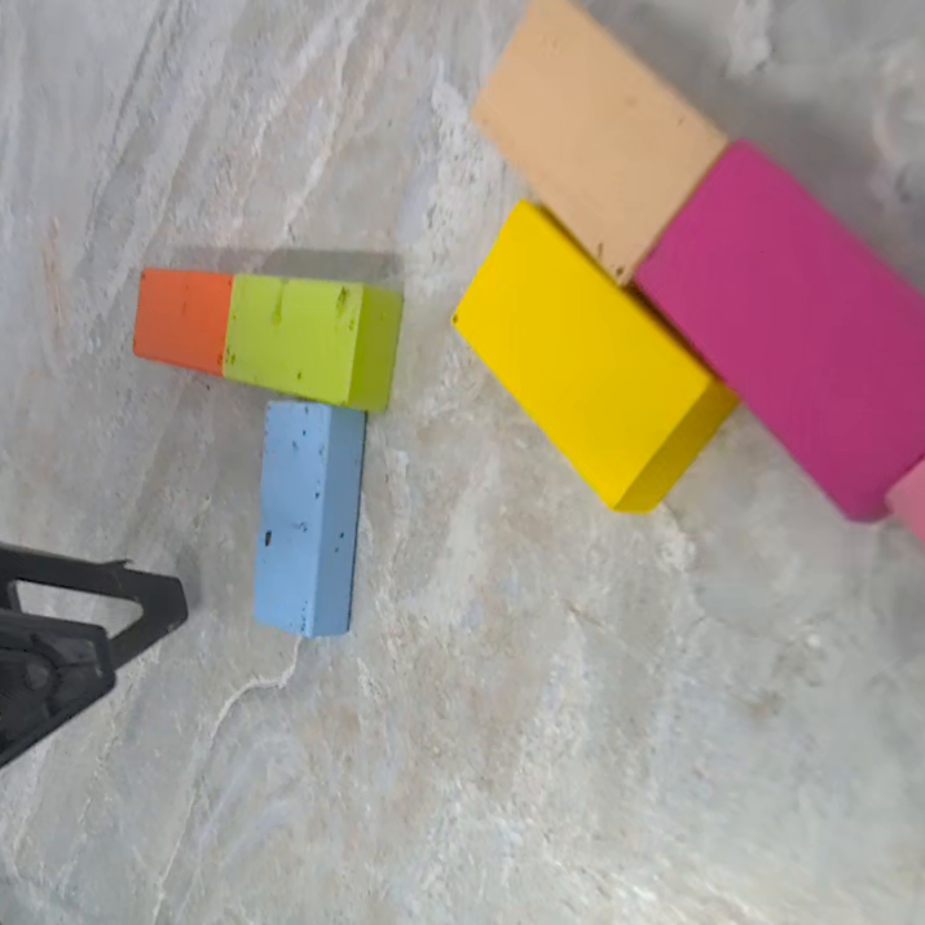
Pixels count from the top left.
how wide the yellow block at column 591, row 361 is? Looks like 3.1 cm.
Please, the length of the yellow block at column 591, row 361? It comes to about 6.3 cm.
Find which of the yellow block at column 591, row 361 and the pink block at column 824, row 340 lies farther from the camera. The yellow block sits farther back.
What's the straight distance from the yellow block at column 591, row 361 over to the pink block at column 824, row 340? Looks like 4.6 cm.
